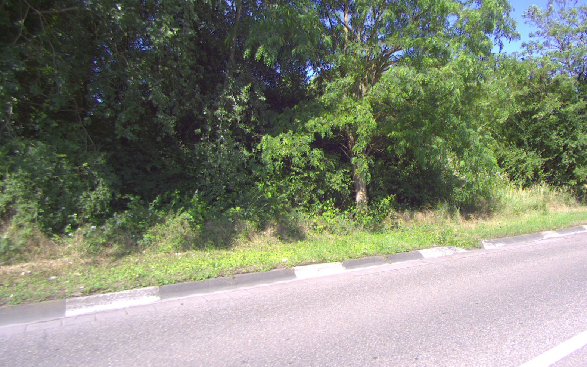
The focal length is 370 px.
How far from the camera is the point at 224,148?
1068cm

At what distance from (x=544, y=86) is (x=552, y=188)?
6044 mm

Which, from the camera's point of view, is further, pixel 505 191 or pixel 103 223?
pixel 505 191

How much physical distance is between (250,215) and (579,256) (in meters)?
7.38

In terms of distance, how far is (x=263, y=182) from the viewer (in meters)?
12.3

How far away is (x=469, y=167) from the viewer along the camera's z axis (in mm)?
11647

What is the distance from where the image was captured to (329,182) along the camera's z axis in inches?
482

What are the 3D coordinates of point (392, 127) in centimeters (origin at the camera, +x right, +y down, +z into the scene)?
(335, -181, 1218)

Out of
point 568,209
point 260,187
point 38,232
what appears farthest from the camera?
point 568,209

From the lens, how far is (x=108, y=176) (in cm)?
958

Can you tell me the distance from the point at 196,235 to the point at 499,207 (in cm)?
1104

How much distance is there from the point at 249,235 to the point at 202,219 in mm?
1307

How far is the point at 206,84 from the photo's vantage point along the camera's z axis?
14207 mm

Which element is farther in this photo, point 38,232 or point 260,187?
point 260,187

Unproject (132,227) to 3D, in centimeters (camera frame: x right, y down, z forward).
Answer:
(-348, 92, 822)

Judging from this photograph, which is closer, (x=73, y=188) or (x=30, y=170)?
(x=30, y=170)

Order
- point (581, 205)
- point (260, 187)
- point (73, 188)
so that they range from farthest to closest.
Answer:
point (581, 205), point (260, 187), point (73, 188)

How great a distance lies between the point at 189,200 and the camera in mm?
10617

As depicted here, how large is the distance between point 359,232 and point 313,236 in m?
1.16

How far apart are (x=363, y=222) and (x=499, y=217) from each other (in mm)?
4693

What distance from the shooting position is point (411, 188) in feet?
48.0

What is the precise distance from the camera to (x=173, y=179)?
39.7 feet

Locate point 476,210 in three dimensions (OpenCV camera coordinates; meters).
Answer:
(6.54, 0.94, 12.85)
